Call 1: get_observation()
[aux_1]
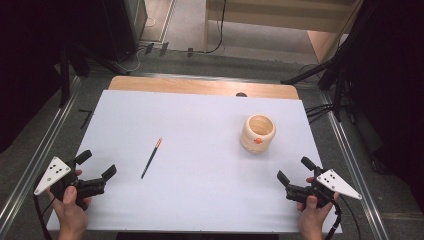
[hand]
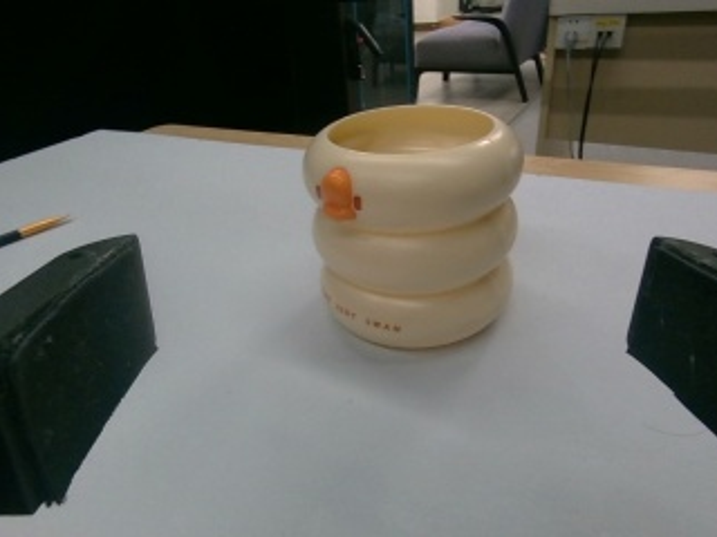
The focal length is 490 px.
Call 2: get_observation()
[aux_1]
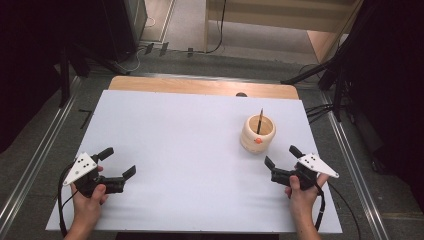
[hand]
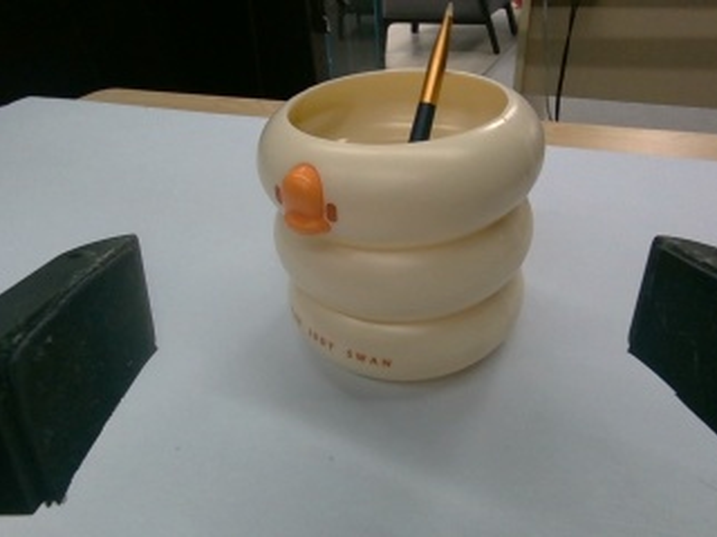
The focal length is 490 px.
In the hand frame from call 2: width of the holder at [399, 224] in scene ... 0.3 feet
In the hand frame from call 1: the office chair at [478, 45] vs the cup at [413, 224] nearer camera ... The cup
